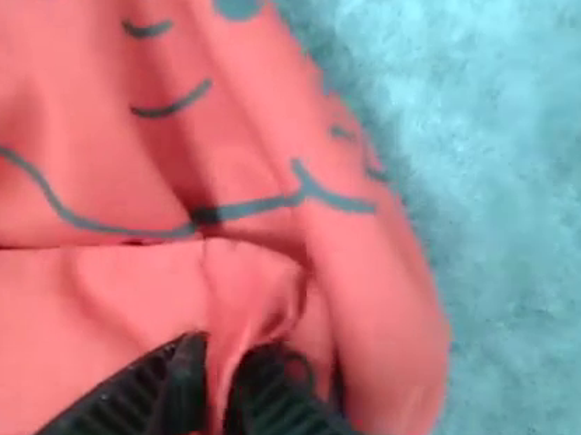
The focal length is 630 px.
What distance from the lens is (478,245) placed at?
153 mm

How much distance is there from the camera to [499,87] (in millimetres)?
145

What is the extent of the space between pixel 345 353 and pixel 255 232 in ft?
0.104

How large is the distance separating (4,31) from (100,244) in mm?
46

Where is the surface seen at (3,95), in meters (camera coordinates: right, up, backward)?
(-0.056, 0.024, -0.123)

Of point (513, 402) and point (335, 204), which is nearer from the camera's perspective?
point (335, 204)

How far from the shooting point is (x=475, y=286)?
15.5 centimetres

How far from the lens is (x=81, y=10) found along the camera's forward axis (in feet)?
0.394

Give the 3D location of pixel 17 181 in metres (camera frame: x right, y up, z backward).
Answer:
(-0.056, 0.008, -0.128)

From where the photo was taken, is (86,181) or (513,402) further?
(513,402)

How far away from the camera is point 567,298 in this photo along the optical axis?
0.522ft

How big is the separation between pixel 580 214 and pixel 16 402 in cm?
13.6

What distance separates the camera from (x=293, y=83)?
12.3 cm

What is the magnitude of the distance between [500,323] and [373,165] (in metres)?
0.059

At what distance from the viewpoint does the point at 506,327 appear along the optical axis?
0.520ft

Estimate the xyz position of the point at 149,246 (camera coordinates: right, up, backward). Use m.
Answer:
(-0.030, -0.006, -0.133)

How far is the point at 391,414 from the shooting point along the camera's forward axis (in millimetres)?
137

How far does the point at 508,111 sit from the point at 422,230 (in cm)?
3.2

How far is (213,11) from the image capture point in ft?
0.395

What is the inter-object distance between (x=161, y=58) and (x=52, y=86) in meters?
0.022

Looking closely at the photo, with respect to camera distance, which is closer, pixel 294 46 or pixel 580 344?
pixel 294 46
